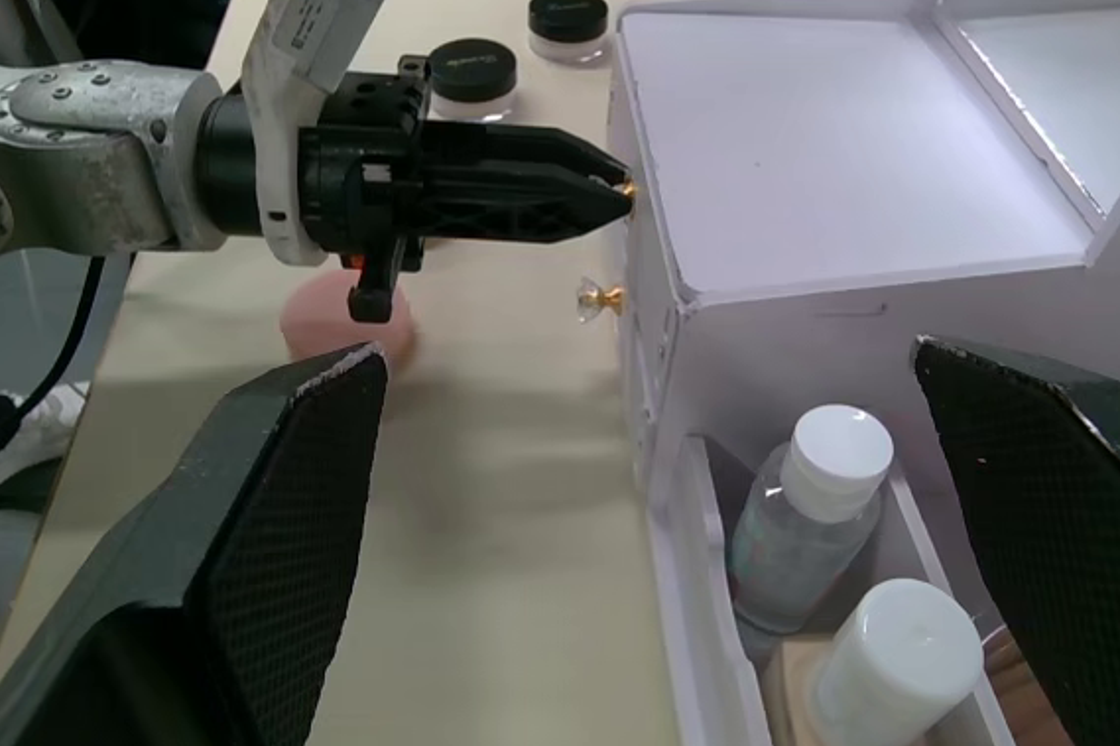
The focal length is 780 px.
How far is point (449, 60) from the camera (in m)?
0.48
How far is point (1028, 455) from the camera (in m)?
0.08
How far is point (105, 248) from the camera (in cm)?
26.6
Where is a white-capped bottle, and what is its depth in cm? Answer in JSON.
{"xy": [811, 508], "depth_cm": 20.7}
